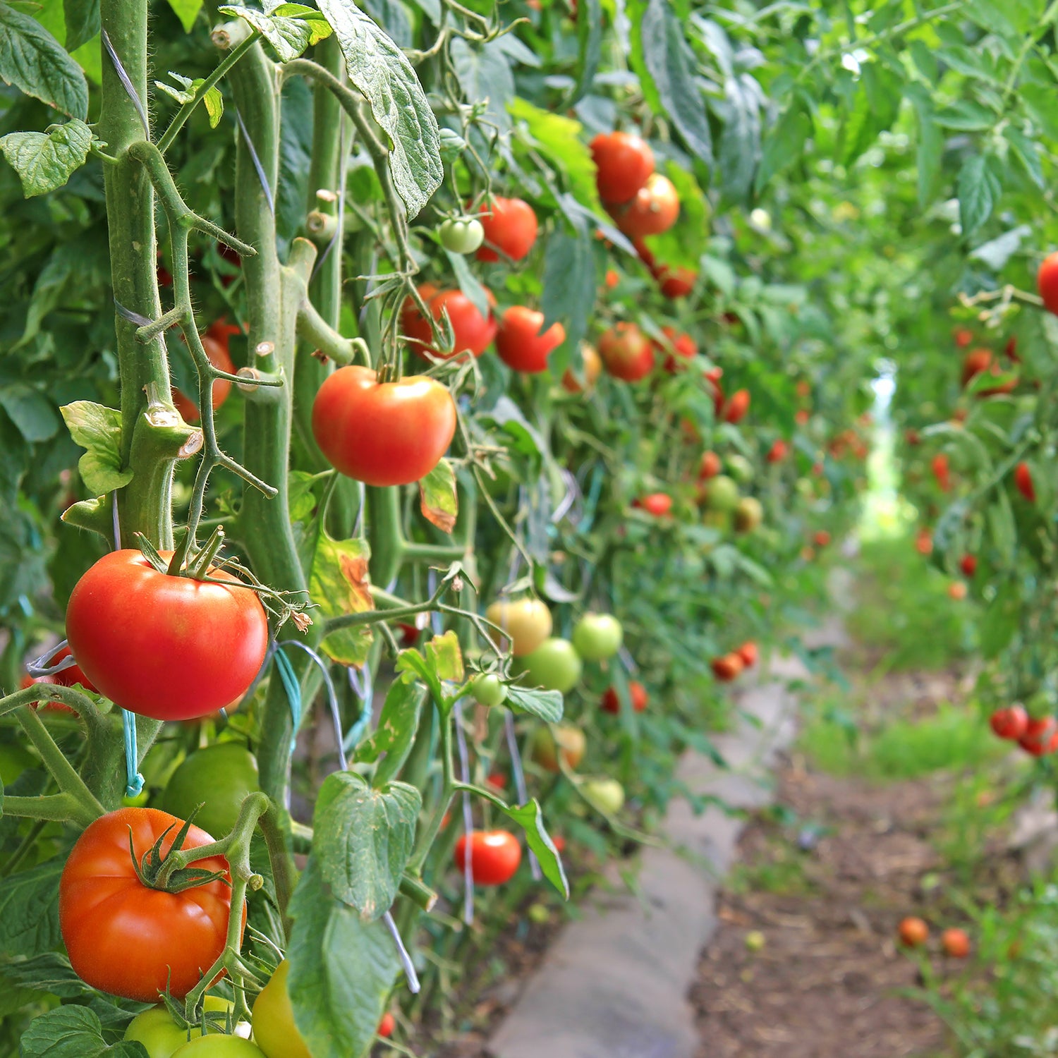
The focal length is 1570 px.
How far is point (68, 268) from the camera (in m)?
0.96
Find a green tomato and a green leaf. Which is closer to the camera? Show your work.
Green tomato: pixel (213, 786), depth ~ 77.5 cm
Green leaf: pixel (364, 839), depth ~ 65.2 cm
Comparison: 65.2 < 77.5
Closer to the camera: green leaf
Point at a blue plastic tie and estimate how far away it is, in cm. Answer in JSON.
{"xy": [131, 757], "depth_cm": 71.0}
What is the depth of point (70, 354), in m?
1.02
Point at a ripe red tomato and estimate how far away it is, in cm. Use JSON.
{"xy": [164, 637], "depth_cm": 61.5}
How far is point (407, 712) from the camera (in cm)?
76.0
